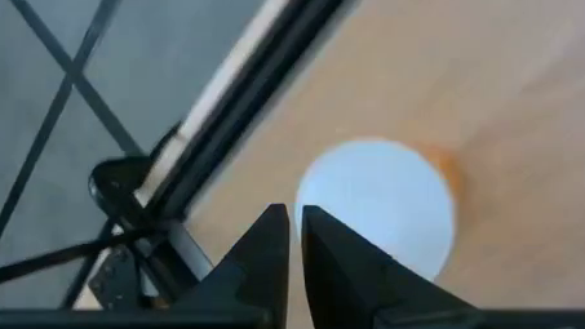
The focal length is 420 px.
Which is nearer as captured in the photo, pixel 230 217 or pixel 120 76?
pixel 230 217

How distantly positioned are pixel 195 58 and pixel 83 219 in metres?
0.838

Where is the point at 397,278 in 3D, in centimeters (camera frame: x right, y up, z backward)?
(1.7, -1.8, -7.0)

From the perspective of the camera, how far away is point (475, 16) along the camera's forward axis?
16.0 cm

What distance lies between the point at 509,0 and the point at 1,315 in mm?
174

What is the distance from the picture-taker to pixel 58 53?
158.5cm

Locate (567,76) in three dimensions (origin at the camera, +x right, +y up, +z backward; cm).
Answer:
(9.4, 3.0, -15.0)

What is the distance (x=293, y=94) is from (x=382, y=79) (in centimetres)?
4.1

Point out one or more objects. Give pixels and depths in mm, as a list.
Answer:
- orange bottle [379, 207]: 115 mm

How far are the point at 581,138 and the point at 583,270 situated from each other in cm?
4.6

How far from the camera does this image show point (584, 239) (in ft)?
0.501

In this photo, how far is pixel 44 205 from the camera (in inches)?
67.98

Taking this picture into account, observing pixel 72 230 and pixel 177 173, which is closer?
pixel 177 173

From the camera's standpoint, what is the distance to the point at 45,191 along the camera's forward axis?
171.1 cm

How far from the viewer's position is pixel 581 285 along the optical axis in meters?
0.154

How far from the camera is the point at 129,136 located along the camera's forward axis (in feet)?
4.737

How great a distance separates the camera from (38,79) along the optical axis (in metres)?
1.663

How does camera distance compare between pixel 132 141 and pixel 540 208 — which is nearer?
pixel 540 208
